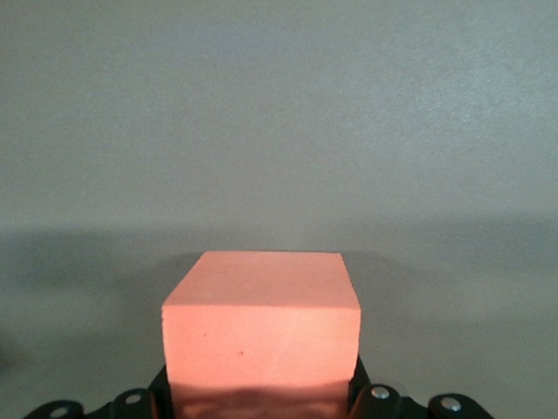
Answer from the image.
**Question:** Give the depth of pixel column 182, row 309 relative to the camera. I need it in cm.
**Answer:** About 11.7cm.

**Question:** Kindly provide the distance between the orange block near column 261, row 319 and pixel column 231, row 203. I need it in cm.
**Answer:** About 9.1cm.

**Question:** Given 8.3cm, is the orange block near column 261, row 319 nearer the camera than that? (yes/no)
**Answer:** No.

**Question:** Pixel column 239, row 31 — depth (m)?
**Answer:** About 0.189m.

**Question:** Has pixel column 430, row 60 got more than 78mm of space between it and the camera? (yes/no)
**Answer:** Yes.

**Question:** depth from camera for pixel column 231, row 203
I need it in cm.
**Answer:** About 19.8cm.

